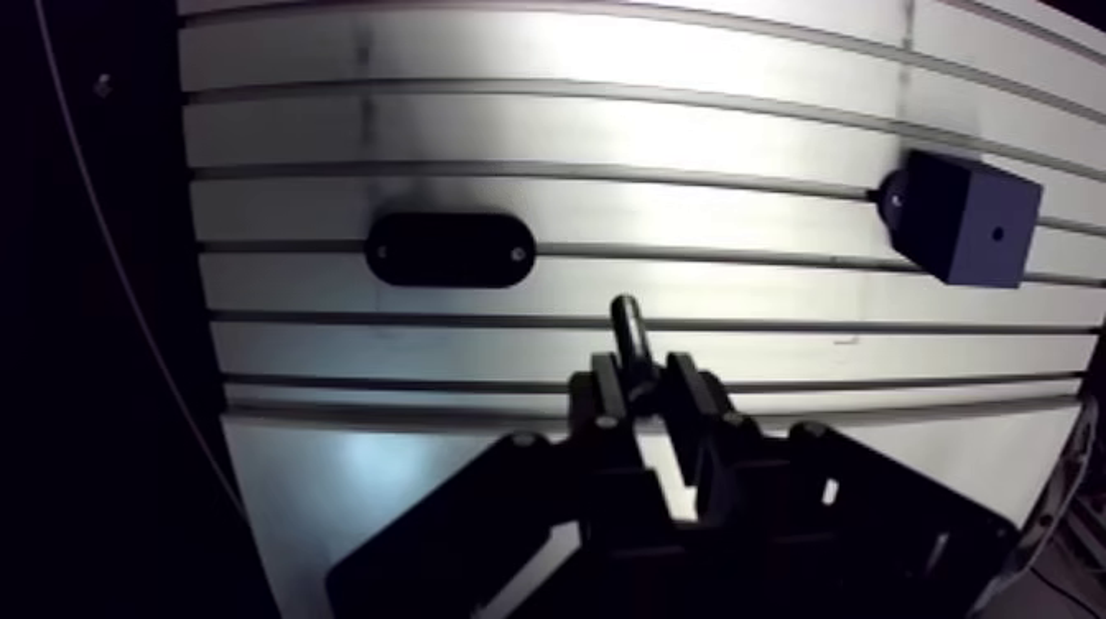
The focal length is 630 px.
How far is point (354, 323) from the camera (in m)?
0.41
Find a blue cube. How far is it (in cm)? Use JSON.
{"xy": [966, 219], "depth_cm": 31.5}
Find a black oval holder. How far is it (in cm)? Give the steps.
Pixel: (450, 249)
Opposite edges: (362, 245), (535, 248)
Size in the image = √((535 − 362)² + (248 − 245)²) = 173 px
Real size ≈ 10.5 cm
Depth = focal length × real size ÷ size in the image = 630 × 10.5 ÷ 173 = 38.2 cm
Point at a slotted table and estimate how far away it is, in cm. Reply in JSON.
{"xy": [659, 117], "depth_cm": 35.7}
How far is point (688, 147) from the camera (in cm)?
36.6
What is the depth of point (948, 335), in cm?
43.0
